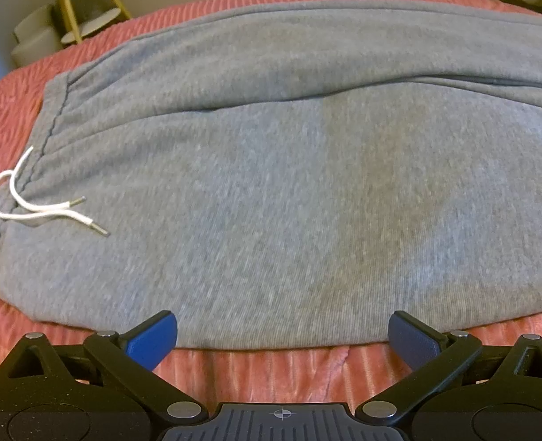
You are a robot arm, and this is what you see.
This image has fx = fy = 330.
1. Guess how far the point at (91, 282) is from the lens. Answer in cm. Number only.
21.8
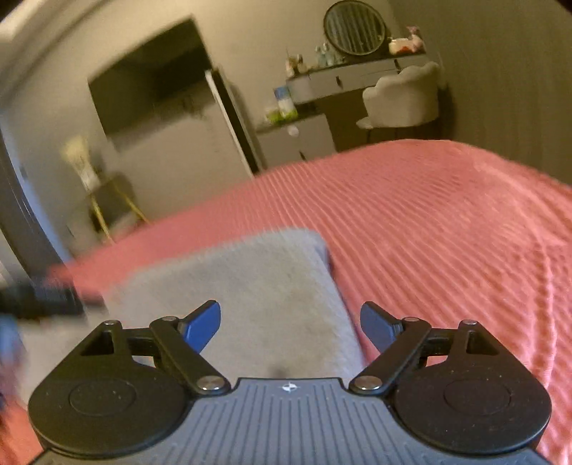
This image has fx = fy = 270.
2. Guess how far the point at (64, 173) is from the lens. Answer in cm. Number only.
171.4
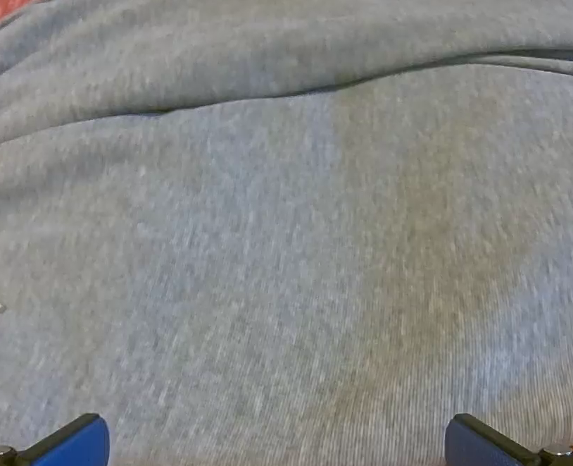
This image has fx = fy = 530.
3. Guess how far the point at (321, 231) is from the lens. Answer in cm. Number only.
25.4
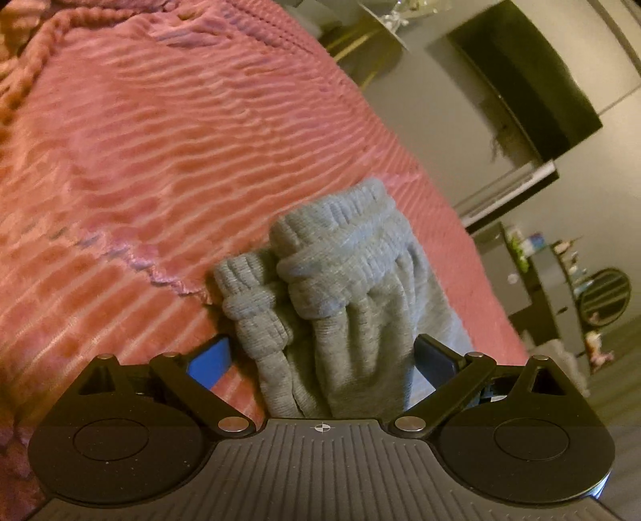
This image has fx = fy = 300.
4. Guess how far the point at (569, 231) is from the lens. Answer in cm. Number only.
134.1
